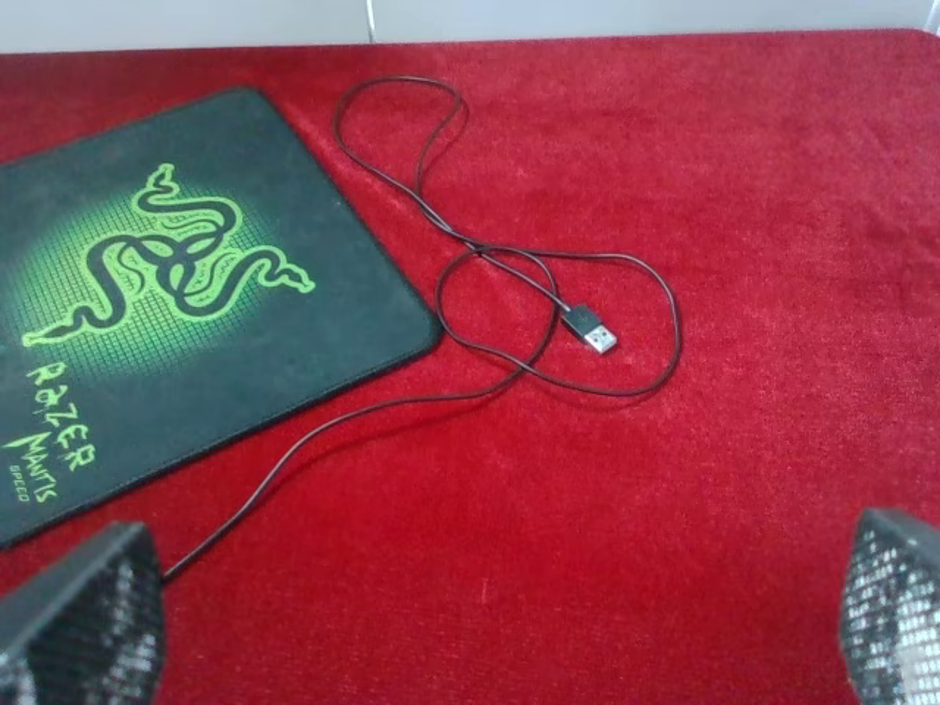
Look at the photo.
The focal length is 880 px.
**How far is the USB plug from where the fingertips are (cm)? Format: JSON**
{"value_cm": 35.1}

